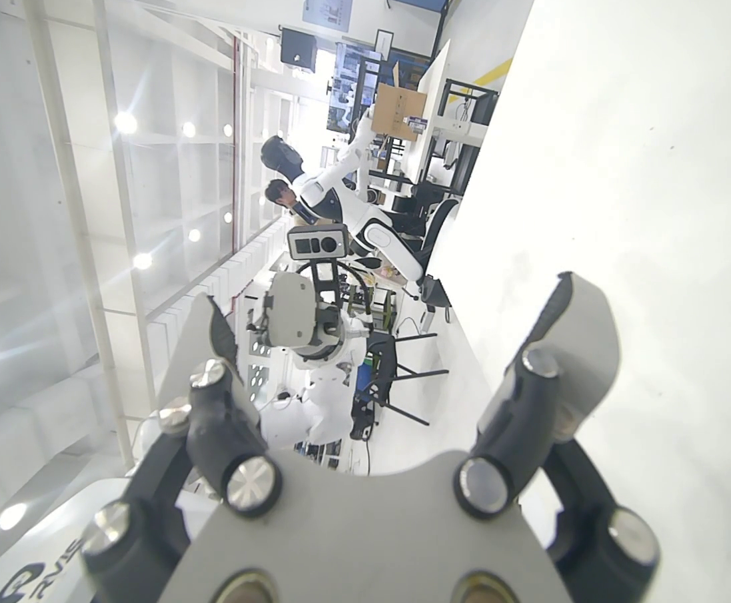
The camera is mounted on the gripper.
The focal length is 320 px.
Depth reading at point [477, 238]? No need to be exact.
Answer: 483 millimeters
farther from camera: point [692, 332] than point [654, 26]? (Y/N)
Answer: N
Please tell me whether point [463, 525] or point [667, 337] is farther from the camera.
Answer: point [667, 337]
